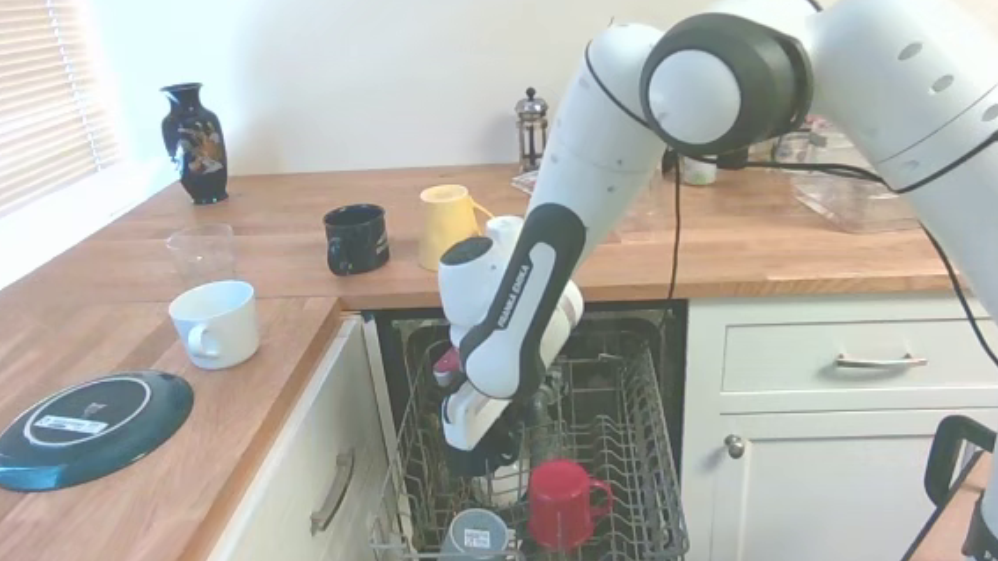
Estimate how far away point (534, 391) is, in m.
0.768
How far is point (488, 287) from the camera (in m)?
0.840
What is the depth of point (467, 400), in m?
0.883
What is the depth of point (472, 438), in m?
0.901
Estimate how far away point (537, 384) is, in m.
0.759
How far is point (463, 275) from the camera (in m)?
0.828
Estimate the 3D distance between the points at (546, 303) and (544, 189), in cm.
11.6
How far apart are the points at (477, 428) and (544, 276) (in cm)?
30.5
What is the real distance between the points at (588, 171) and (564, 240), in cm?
7.0
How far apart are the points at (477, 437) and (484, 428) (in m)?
0.017
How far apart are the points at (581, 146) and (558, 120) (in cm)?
4.5
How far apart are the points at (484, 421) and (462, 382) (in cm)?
7.0
